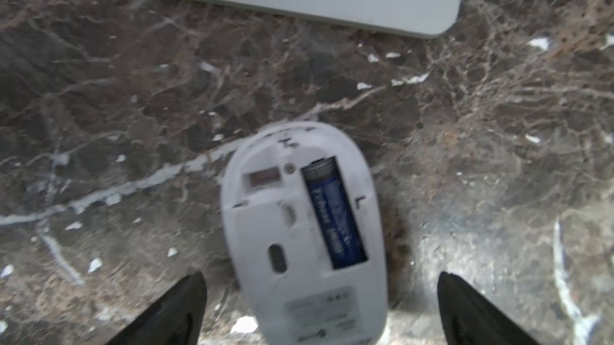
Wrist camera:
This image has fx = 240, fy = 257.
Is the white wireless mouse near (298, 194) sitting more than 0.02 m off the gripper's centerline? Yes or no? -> yes
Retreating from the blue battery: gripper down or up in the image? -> down
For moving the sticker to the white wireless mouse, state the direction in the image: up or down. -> up
